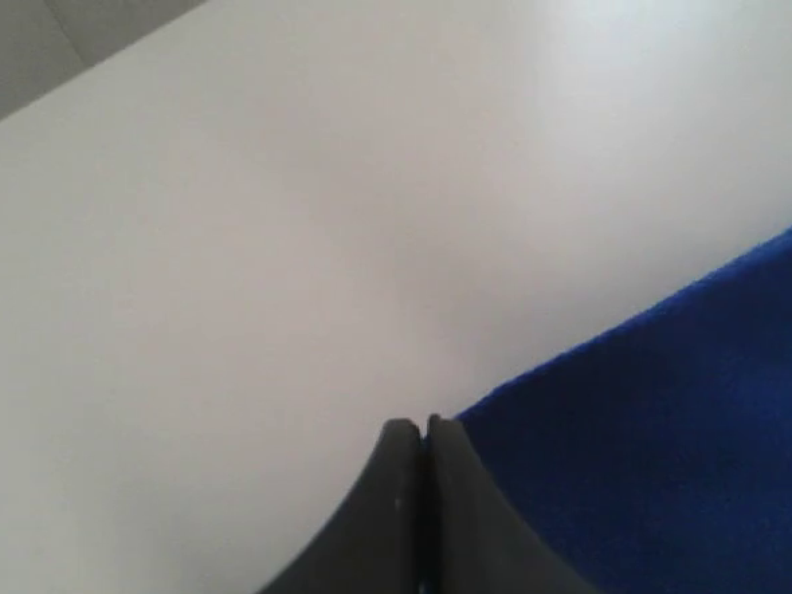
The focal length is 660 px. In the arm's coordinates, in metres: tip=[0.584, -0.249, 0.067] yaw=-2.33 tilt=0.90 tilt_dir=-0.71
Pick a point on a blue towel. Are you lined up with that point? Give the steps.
Blue towel: at (671, 455)
Spot straight below the gripper: (432, 526)
Error right in the picture ~ 0.059 m
Error up in the picture ~ 0.015 m
Picture right, in the arm's axes = (cos(yaw), sin(yaw)) = (cos(-2.33), sin(-2.33)) = (-0.688, -0.725)
Picture up, in the arm's axes = (-sin(yaw), cos(yaw)) = (0.725, -0.688)
Move = error right * picture right + error up * picture up = 0.059 * (-0.688, -0.725) + 0.015 * (0.725, -0.688) = (-0.030, -0.053) m
New position = tip + move = (0.584, -0.249) + (-0.030, -0.053) = (0.554, -0.302) m
Length of the move = sqrt((-0.030)**2 + (-0.053)**2) = 0.061 m
Lined up (within 0.02 m)? 0.061 >= 0.02, so no
